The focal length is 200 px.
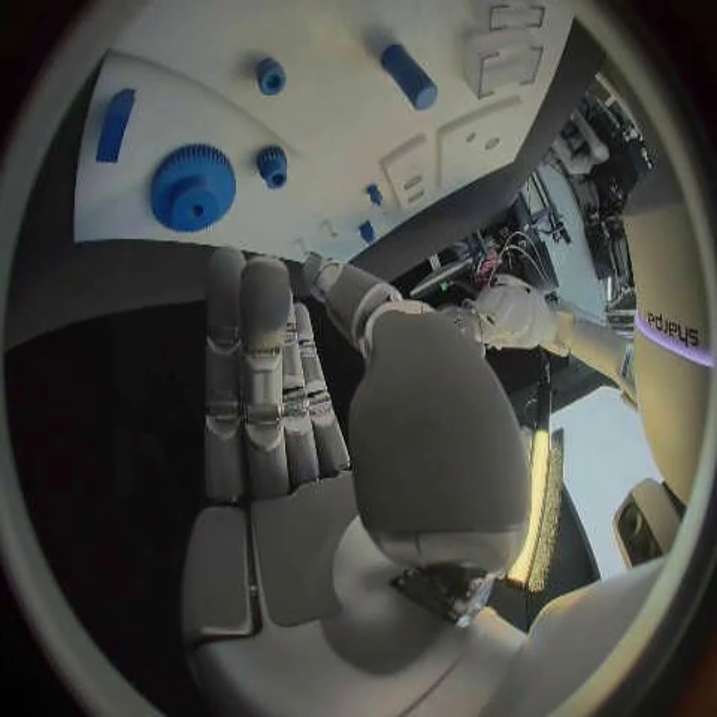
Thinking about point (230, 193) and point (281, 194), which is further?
point (281, 194)

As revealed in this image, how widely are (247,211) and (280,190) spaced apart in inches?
1.34

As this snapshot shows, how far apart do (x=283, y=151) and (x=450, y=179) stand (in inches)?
9.51

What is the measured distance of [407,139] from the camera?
0.148 metres

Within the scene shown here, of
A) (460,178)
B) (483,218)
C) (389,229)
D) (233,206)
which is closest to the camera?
(233,206)

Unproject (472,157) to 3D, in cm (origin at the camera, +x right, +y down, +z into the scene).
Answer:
(15.7, -21.2, 18.6)

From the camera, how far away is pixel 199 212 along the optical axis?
10.0 centimetres

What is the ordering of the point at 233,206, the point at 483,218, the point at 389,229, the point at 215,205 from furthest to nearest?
1. the point at 483,218
2. the point at 389,229
3. the point at 233,206
4. the point at 215,205

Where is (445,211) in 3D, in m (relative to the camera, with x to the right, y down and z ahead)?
(0.185, -0.236, 0.336)

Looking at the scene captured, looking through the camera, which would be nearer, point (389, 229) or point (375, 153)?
point (375, 153)

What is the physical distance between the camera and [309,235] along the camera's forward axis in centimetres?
24.0

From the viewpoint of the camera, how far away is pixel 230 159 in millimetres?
97

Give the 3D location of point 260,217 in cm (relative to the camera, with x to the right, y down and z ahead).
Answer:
(-9.0, -11.1, 16.7)

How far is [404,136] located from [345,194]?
81 millimetres

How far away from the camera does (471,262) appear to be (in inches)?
52.73

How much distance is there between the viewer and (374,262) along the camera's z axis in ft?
1.477

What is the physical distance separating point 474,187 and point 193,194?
0.404 meters

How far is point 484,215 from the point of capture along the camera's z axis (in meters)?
0.428

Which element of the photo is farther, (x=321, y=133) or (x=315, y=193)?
(x=315, y=193)

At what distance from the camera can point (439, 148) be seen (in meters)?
0.163

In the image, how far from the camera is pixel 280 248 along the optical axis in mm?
234

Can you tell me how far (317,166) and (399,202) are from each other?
0.484 feet

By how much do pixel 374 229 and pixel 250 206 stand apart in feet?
0.691
